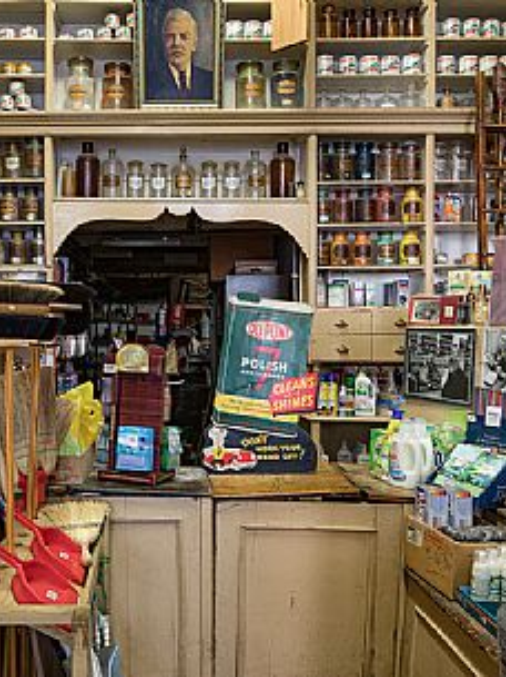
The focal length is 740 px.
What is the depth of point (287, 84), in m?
4.863
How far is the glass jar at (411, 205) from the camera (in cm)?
477.0
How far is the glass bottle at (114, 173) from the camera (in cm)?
491.0
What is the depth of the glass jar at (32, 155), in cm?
486.3
